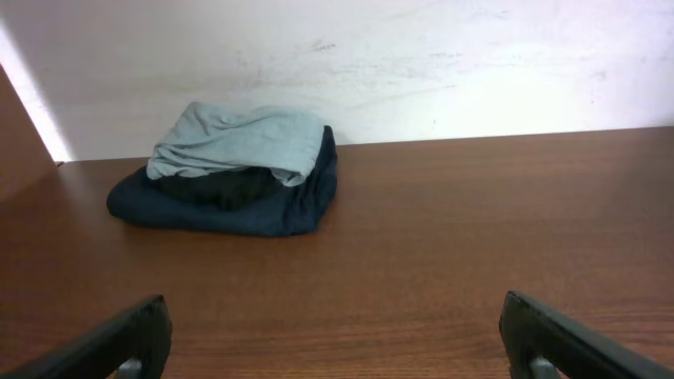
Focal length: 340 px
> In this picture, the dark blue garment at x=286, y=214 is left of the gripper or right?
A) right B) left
B)
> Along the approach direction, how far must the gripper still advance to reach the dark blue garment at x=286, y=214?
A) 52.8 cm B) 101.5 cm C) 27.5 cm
C)
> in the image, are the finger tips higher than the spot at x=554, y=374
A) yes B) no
A)
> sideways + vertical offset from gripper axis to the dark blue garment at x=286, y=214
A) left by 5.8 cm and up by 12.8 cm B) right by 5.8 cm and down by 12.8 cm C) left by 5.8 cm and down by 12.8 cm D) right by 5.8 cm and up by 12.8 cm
C)
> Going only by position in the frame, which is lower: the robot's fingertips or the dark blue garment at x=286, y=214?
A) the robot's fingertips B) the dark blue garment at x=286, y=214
A)
